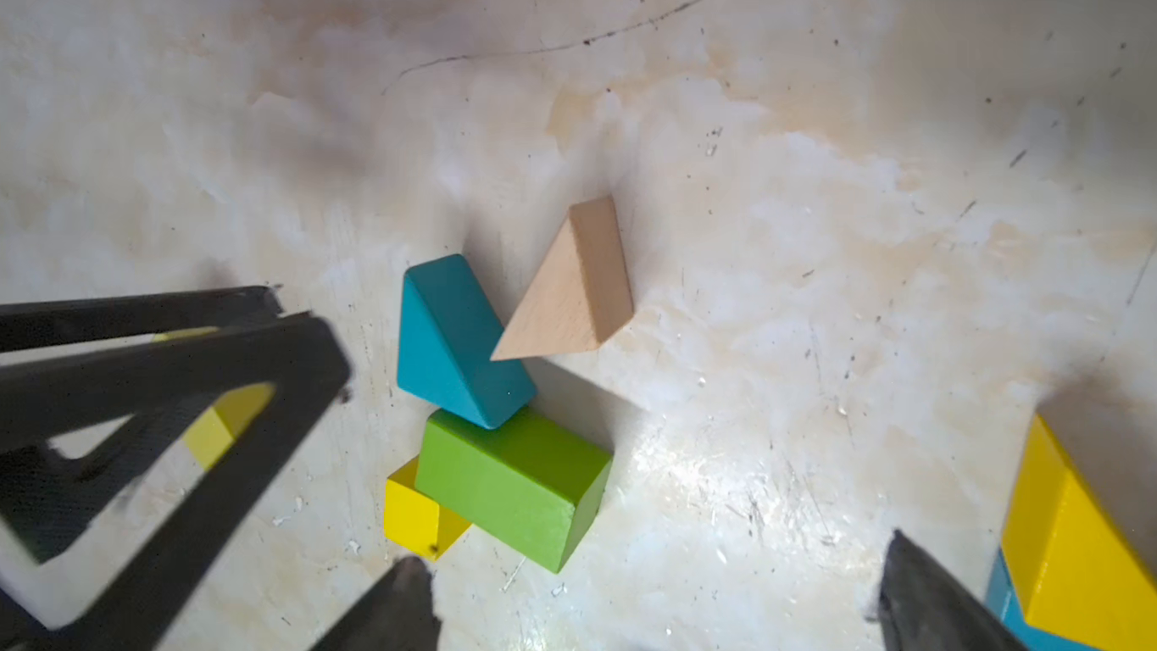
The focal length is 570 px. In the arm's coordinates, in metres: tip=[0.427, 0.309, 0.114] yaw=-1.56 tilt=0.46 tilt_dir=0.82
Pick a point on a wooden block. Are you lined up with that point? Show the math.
Wooden block: at (572, 311)
Where the gripper would land: (765, 385)
Offset right in the picture ≈ -0.053 m
Offset up in the picture ≈ 0.026 m
Picture right, in the arm's axes = (cos(yaw), sin(yaw)) = (cos(-1.56), sin(-1.56)) = (0.011, -1.000)
Picture up, in the arm's axes = (-sin(yaw), cos(yaw)) = (1.000, 0.011)
Move = offset right · picture right + offset up · picture up = -0.053 · (0.011, -1.000) + 0.026 · (1.000, 0.011) = (0.025, 0.053) m
Target = tip + move = (0.427, 0.309) + (0.025, 0.053) = (0.452, 0.362) m
Length of the move = √(0.025² + 0.053²) = 0.059 m
Lined up (within 0.02 m)? 0.059 ≥ 0.02, so no
